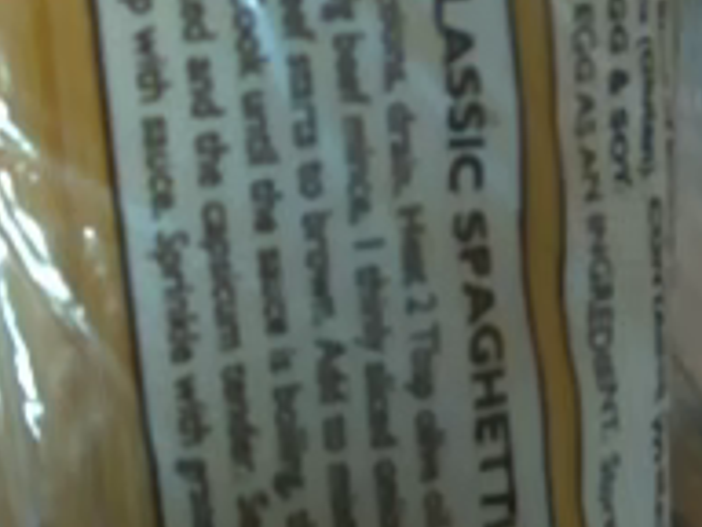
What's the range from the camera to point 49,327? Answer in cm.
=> 5.7 cm
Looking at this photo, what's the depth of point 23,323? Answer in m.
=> 0.057 m
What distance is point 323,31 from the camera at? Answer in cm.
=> 5.6 cm
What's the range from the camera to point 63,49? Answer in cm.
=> 5.5 cm
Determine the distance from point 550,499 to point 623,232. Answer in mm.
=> 14 mm
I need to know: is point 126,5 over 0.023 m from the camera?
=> yes
